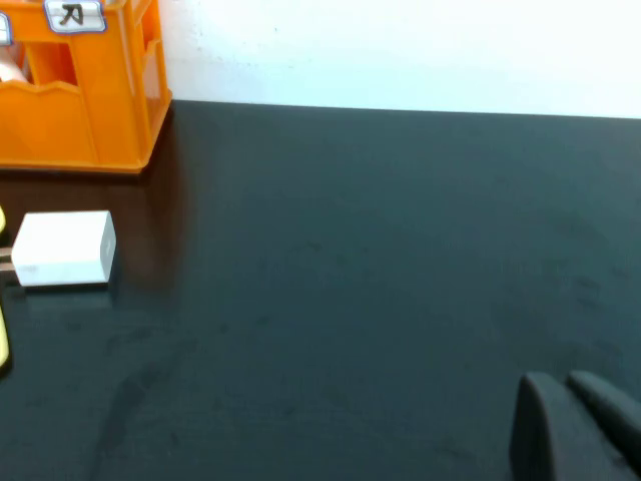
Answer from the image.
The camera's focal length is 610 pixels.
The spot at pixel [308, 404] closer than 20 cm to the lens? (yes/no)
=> No.
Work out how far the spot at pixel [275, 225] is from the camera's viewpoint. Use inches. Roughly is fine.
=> 18 in.
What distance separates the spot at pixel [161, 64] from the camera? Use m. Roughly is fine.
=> 0.55 m.
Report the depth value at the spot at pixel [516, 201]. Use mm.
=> 519 mm.
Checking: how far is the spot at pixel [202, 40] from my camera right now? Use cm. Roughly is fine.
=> 58 cm.
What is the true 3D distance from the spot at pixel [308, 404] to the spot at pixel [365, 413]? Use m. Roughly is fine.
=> 0.03 m.
